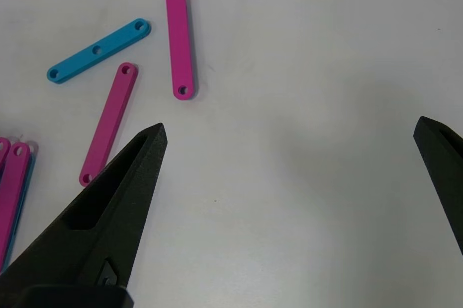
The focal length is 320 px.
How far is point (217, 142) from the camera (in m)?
0.306
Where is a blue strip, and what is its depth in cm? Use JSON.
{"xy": [123, 38], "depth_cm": 32.9}
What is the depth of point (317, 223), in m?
0.282
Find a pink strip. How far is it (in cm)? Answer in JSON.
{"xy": [96, 158], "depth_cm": 31.0}
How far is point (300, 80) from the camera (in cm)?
31.0
